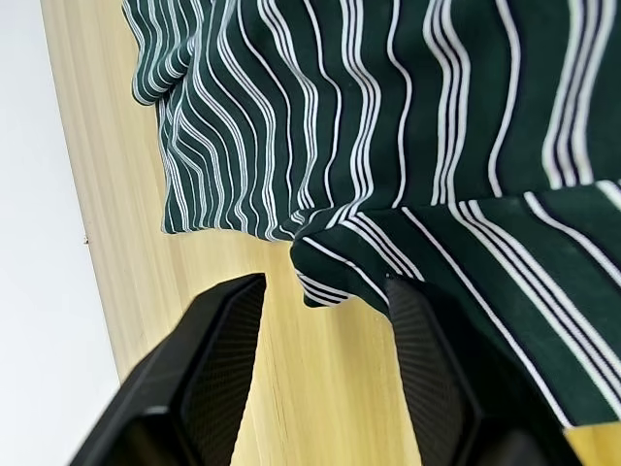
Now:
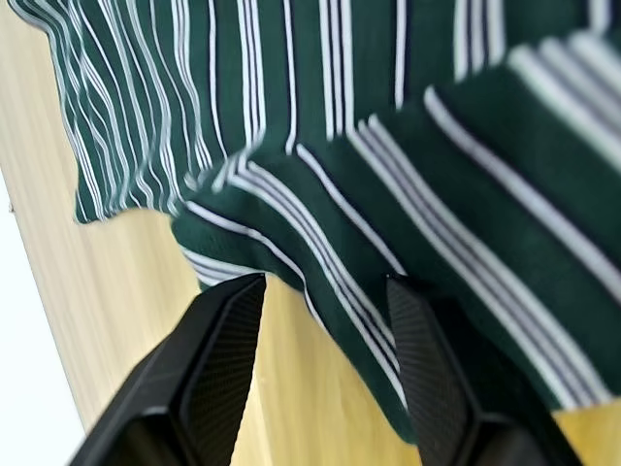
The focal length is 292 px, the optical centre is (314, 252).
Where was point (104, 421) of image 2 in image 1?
on the gripper
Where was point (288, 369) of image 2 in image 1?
hidden
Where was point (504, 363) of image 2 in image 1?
on the gripper
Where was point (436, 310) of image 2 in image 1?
on the gripper
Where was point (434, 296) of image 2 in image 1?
on the gripper
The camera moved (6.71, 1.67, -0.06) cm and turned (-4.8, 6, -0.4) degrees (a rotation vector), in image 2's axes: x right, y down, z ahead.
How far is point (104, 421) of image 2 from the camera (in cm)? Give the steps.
In image 1: it moves with the camera, so can't triangulate
Depth ≈ 4.9 cm
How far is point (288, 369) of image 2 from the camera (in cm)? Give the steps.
In image 1: hidden, so can't triangulate
Depth ≈ 14.3 cm
